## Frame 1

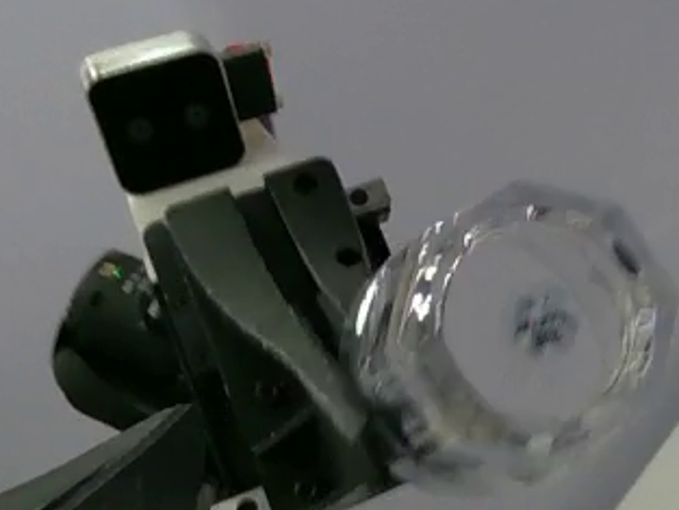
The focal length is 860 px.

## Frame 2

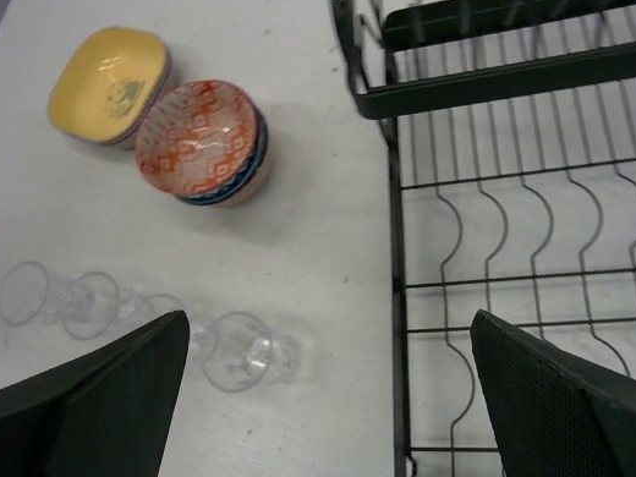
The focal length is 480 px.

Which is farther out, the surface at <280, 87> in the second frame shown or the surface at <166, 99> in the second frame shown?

The surface at <280, 87> in the second frame shown.

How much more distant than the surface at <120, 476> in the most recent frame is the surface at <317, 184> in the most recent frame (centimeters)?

37.4 centimeters.

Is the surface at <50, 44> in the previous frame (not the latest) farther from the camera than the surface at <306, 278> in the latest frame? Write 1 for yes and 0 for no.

1

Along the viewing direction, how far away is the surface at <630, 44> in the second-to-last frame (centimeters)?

80.6 centimeters.

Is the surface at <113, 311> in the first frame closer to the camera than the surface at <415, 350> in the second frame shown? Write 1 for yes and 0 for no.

1

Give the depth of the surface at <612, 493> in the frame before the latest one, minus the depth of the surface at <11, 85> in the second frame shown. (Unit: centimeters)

19.8 centimeters.

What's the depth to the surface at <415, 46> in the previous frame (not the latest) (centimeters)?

78.8 centimeters.

